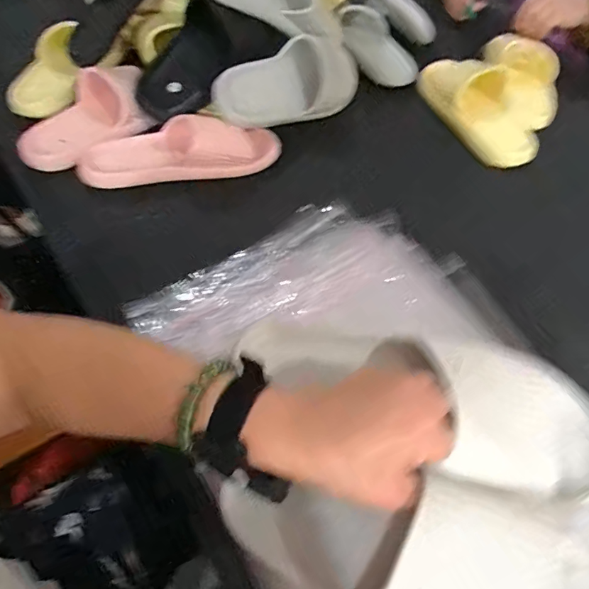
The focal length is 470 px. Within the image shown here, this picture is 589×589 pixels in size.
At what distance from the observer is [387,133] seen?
740mm

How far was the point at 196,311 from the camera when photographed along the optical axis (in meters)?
0.52

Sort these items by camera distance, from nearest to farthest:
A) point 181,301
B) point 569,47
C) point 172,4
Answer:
1. point 181,301
2. point 172,4
3. point 569,47

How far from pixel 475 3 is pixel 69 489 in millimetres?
1053

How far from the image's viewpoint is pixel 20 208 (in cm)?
77.3

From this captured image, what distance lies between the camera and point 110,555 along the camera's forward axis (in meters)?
0.51

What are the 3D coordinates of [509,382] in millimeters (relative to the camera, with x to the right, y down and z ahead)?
(158, 64, 343)

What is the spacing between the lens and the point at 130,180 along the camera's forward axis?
0.62 metres

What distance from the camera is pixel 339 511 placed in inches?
13.28

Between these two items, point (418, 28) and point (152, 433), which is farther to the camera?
point (418, 28)

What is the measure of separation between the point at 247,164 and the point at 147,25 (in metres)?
0.29

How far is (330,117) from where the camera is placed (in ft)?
2.37

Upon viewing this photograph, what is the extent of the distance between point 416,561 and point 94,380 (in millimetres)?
242

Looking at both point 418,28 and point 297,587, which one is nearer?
point 297,587

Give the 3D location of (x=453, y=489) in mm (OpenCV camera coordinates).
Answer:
(99, 121, 290)

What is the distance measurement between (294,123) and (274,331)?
0.42 m

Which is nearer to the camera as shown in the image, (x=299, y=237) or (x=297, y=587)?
(x=297, y=587)

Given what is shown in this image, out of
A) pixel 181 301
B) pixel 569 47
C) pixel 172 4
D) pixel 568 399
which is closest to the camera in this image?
pixel 568 399

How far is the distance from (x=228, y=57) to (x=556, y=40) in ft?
1.94

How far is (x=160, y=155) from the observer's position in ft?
2.12

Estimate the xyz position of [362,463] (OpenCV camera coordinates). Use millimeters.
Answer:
(41, 102, 282)

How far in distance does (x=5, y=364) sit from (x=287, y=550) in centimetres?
23.5

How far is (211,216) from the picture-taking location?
2.343ft
